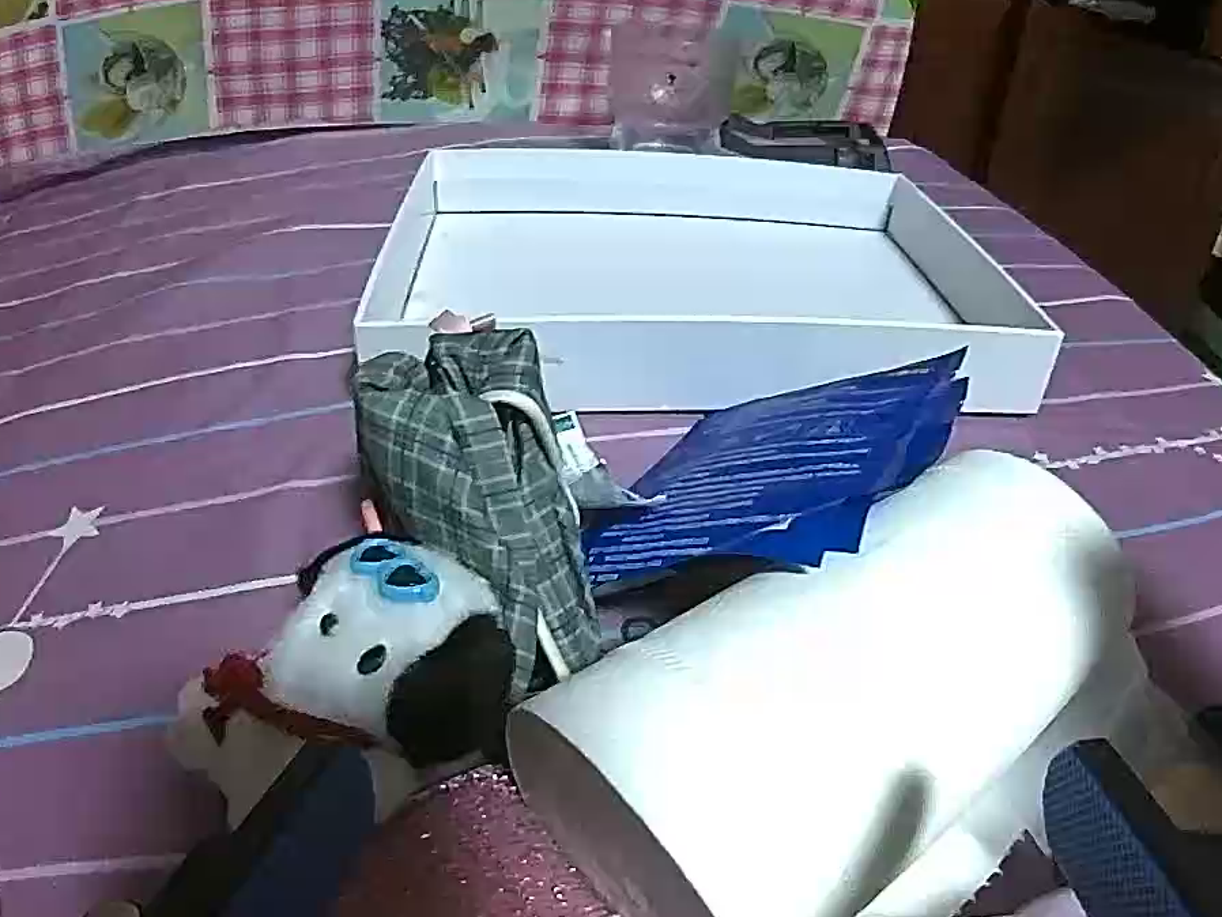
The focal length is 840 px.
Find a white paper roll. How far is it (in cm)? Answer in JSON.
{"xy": [825, 697], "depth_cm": 14.4}
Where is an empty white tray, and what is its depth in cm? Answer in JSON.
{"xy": [702, 275], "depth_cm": 39.1}
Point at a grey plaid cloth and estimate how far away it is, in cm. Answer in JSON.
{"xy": [485, 479], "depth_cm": 18.7}
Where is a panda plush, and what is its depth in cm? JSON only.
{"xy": [376, 642], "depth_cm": 15.6}
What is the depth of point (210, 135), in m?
0.495
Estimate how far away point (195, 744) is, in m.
0.148
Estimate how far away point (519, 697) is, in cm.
17.8
